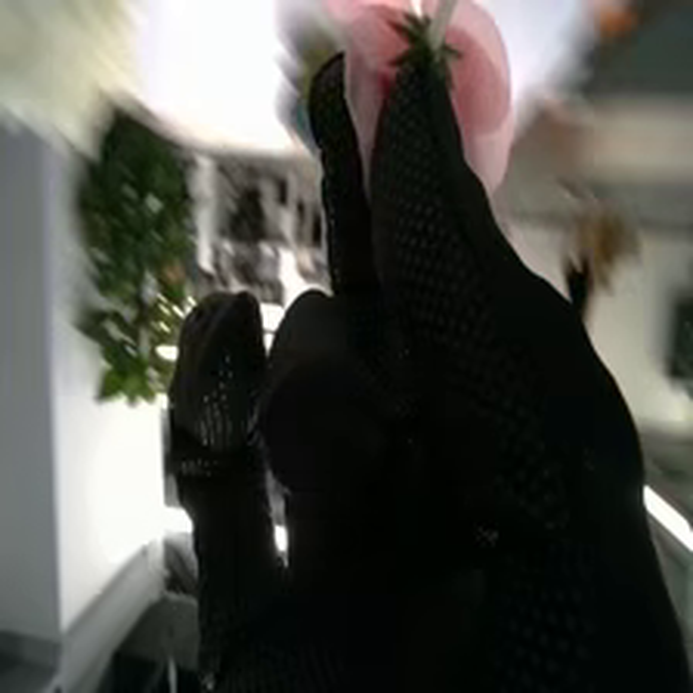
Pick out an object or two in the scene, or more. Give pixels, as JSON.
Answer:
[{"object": "pink flower", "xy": [484, 116]}]

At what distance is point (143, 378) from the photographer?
7.418 ft
